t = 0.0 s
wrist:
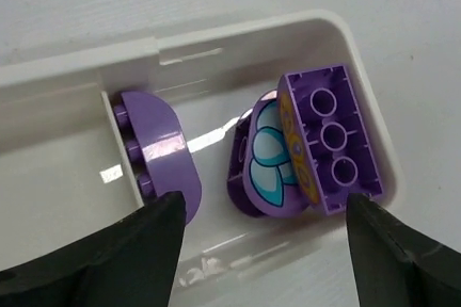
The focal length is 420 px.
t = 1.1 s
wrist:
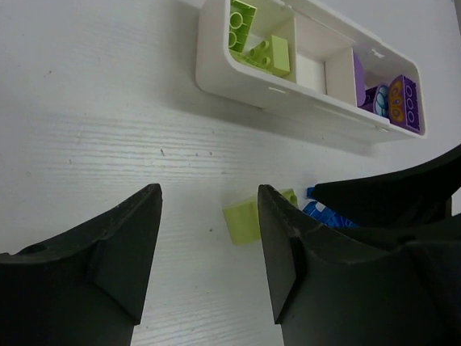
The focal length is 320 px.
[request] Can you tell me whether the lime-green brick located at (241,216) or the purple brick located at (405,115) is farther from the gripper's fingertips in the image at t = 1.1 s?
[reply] the purple brick
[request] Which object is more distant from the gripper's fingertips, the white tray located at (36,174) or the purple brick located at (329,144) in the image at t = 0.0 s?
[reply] the white tray
